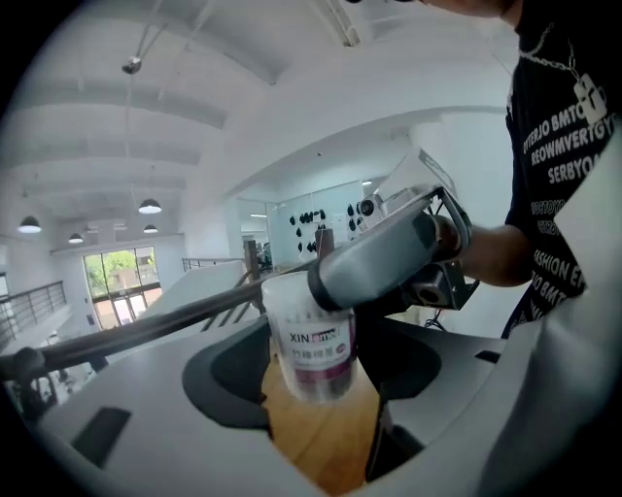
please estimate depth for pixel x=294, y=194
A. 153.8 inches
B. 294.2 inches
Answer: A
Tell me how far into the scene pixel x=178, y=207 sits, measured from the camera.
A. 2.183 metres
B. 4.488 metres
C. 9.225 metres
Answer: B
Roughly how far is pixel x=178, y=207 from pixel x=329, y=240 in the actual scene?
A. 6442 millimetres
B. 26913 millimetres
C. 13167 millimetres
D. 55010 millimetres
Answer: A
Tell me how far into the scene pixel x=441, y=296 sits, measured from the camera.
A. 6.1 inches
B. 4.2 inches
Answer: B
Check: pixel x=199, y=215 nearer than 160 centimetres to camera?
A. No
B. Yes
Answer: A
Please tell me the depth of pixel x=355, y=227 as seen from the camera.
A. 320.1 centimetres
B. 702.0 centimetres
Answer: A
